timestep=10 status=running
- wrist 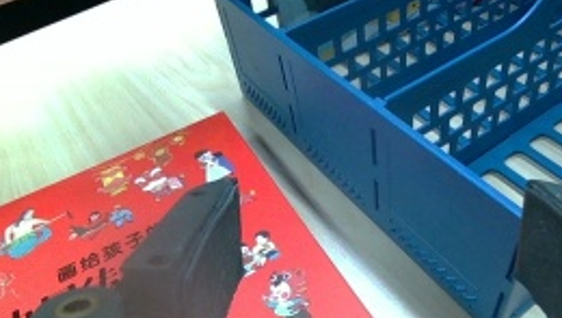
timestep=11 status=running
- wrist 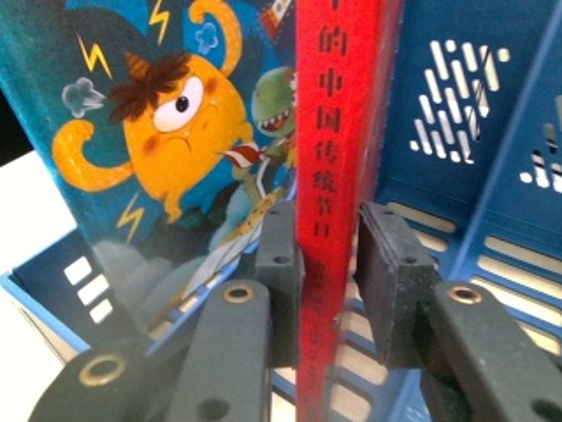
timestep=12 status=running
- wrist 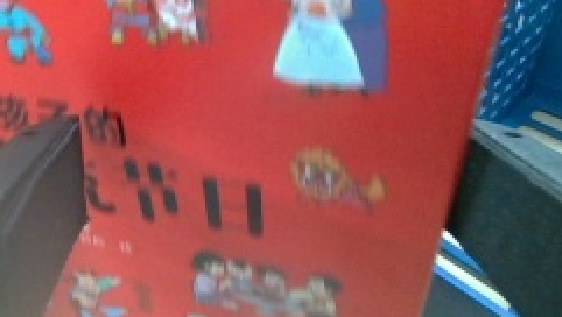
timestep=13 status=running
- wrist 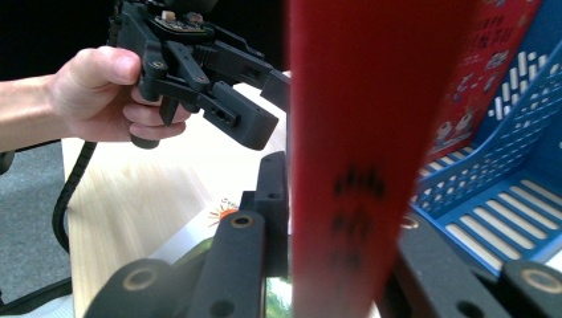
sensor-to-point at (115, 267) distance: 0.27 m.
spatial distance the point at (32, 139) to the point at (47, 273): 1.00 m.
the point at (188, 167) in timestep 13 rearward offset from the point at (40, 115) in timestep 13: 0.15 m.
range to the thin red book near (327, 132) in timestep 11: 0.07 m.
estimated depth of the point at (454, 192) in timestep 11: 0.30 m.
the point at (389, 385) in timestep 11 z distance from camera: 0.21 m.
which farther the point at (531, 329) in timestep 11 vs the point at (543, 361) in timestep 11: The point at (531, 329) in timestep 11.
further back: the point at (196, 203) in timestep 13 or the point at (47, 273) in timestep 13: The point at (47, 273) in timestep 13.
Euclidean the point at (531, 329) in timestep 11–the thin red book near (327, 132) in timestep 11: 0.24 m.
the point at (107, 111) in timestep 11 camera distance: 0.17 m.
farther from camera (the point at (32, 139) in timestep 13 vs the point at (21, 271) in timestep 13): The point at (21, 271) in timestep 13.
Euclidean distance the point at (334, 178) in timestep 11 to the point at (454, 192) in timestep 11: 0.26 m.
